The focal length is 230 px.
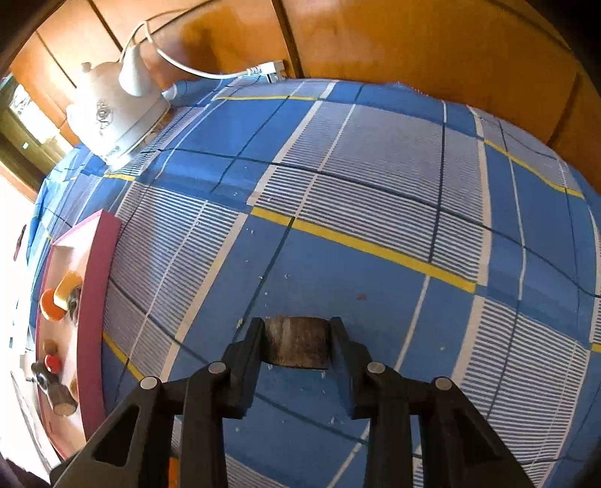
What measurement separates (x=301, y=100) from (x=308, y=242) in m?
0.180

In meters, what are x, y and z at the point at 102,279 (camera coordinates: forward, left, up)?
(0.166, 0.187, -0.016)

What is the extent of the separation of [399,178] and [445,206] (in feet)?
0.132

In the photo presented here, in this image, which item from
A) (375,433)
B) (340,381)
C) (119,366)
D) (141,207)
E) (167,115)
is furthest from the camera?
(167,115)

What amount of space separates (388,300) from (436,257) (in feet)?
0.142

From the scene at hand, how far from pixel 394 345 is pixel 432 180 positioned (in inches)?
4.84

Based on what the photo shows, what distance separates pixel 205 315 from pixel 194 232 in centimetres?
6.9

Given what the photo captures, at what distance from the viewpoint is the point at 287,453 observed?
102 mm

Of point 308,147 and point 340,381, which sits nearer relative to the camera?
point 340,381

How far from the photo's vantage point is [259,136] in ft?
0.651

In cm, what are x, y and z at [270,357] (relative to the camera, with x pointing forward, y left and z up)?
(10.4, 1.2, -4.5)

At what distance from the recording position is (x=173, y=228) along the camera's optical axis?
17.9cm

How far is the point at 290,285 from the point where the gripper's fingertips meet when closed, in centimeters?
2.6

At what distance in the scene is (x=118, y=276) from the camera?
173 millimetres

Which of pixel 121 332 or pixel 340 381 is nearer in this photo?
pixel 340 381

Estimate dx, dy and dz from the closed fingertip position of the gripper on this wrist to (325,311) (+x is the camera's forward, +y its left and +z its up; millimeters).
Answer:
(2, -17, 8)

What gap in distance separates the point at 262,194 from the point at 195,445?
16.3cm

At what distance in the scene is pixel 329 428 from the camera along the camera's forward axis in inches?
4.13

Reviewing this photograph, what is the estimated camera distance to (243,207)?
0.556ft

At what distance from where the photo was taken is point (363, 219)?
14.7 cm

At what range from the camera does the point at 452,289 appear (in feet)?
0.385

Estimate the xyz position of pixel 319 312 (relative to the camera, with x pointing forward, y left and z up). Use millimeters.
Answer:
(132, -14, -29)

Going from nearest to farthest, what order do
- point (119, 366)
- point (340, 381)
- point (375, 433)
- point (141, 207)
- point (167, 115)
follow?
point (375, 433) → point (340, 381) → point (119, 366) → point (141, 207) → point (167, 115)

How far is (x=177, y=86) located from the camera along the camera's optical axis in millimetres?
322

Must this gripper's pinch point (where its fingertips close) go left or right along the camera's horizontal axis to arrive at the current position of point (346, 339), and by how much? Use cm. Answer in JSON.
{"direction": "right", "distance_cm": 2.2}

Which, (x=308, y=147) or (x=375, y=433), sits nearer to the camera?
(x=375, y=433)

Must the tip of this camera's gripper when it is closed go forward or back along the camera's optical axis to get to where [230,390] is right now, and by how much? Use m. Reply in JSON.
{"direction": "back", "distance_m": 0.060}
